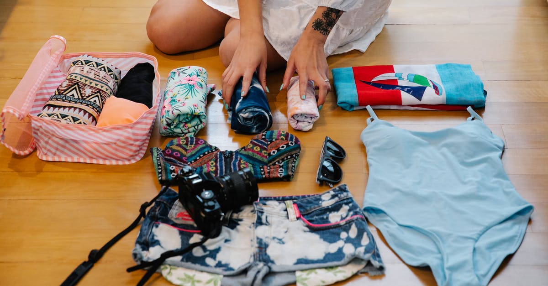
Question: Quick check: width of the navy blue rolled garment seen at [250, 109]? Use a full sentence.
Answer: Side to side, the width of the navy blue rolled garment seen at [250, 109] is about 0.3 feet.

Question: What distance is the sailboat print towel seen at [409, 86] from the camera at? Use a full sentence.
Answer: From the lens, the sailboat print towel seen at [409, 86] is about 5.6 feet away.

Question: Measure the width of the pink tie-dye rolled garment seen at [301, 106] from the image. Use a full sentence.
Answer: A grasp on the pink tie-dye rolled garment seen at [301, 106] requires a jaw opening of about 0.2 feet.

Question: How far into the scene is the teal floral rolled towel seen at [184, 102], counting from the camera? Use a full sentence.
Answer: From where the picture was taken, the teal floral rolled towel seen at [184, 102] is about 5.2 feet away.

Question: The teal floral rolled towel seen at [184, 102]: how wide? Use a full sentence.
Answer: Measured across, the teal floral rolled towel seen at [184, 102] comes to 0.3 feet.

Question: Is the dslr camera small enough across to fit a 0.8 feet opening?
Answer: yes

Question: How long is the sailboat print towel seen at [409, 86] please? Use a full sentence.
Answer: The longest visible dimension of the sailboat print towel seen at [409, 86] is 1.1 feet.

